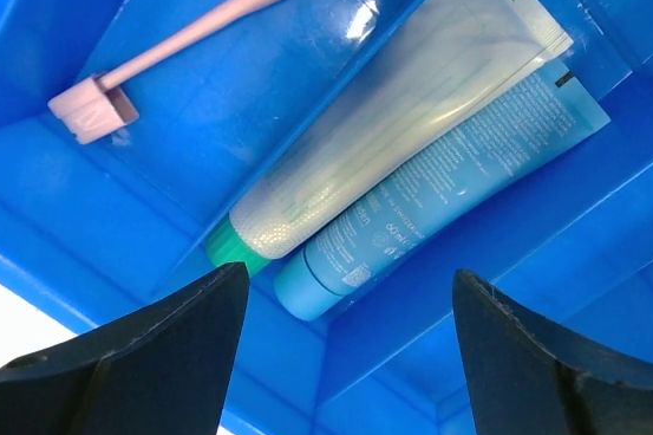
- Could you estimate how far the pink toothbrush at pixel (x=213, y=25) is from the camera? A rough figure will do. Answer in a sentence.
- Its depth is about 17 centimetres.
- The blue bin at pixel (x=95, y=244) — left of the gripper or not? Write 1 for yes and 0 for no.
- 1
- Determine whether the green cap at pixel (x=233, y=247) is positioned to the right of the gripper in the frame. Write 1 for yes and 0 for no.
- 0
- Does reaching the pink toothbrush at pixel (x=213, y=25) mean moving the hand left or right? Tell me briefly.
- left
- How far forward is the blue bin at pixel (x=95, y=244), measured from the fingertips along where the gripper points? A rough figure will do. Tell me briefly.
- 2 centimetres forward.
